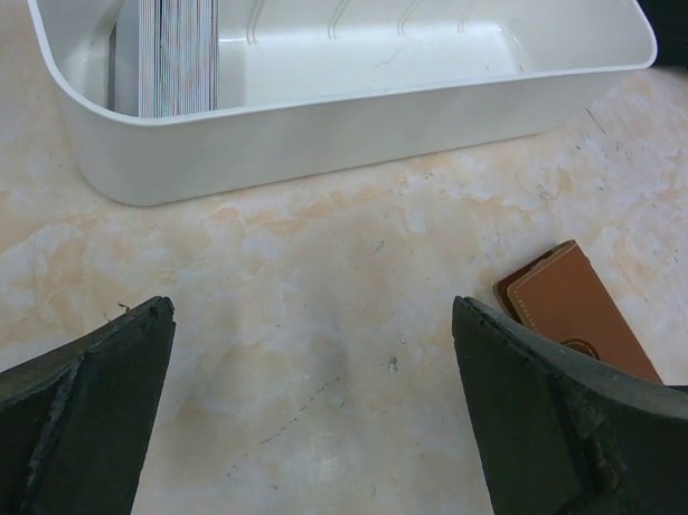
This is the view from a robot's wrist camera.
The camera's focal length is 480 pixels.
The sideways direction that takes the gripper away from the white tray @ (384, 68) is left.
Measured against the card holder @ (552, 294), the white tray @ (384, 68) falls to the left in the image.
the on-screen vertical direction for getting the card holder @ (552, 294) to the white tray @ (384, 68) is up
